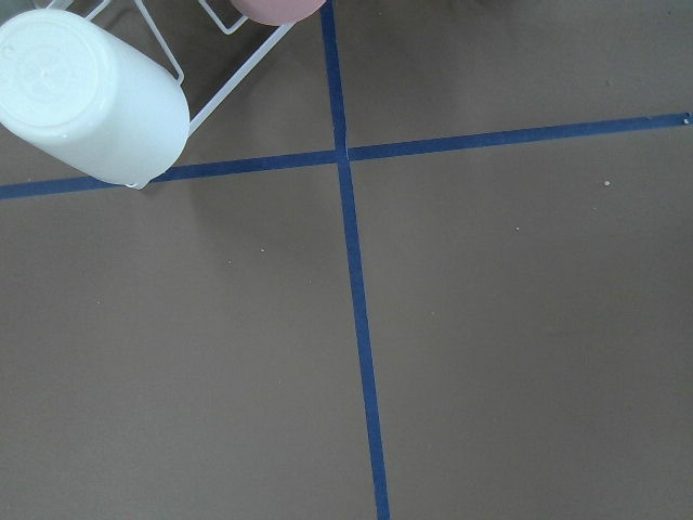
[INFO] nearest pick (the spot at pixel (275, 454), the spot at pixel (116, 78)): the spot at pixel (116, 78)
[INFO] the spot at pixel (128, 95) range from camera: 0.218 meters
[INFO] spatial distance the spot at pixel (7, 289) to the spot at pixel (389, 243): 0.281 meters
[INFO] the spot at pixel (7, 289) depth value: 0.365 meters
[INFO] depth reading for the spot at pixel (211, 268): 0.371 meters
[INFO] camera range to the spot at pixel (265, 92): 0.367 meters
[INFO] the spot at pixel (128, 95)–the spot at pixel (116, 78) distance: 0.009 meters
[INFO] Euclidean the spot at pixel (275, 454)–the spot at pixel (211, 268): 0.148 meters
